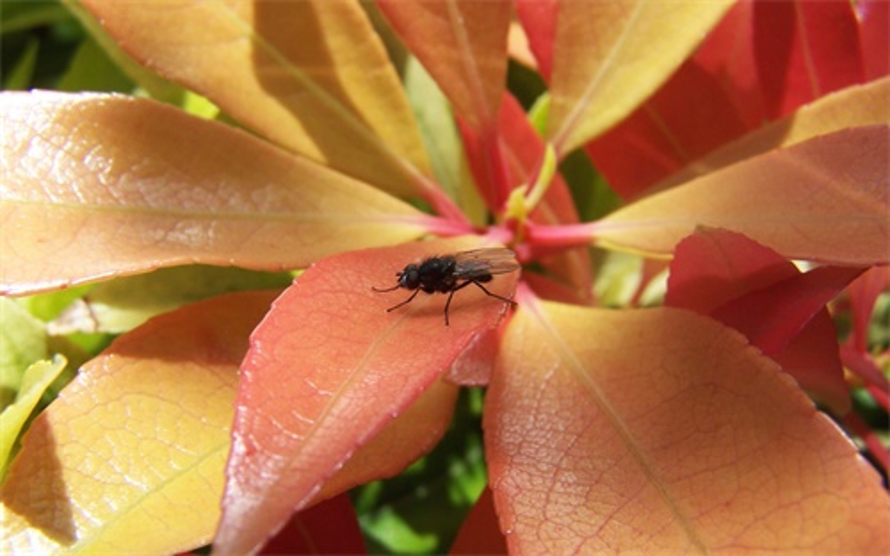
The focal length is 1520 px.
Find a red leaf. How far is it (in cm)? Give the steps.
Location: (525, 171)
Opposite edges: (501, 104), (590, 300)
Size in pixels = √((590 - 501)² + (300 - 104)²) = 215 px
True size ≈ 1.9 cm
Depth = focal length · true size / size in pixels = 1520 · 1.9 / 215 = 13.4 cm
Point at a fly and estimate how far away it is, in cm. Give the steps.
Location: (454, 275)
Opposite edges: (372, 289), (517, 262)
Size in pixels = √((517 - 372)² + (289 - 262)²) = 147 px
True size ≈ 1.1 cm
Depth = focal length · true size / size in pixels = 1520 · 1.1 / 147 = 11.4 cm
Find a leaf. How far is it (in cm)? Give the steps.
Location: (157, 296)
Opposite edges: (50, 323), (287, 273)
Size in pixels = √((287 - 50)² + (323 - 273)²) = 242 px
True size ≈ 2.0 cm
Depth = focal length · true size / size in pixels = 1520 · 2.0 / 242 = 12.6 cm
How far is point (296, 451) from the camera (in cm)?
9.1
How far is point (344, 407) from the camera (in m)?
0.094
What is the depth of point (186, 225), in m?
0.112
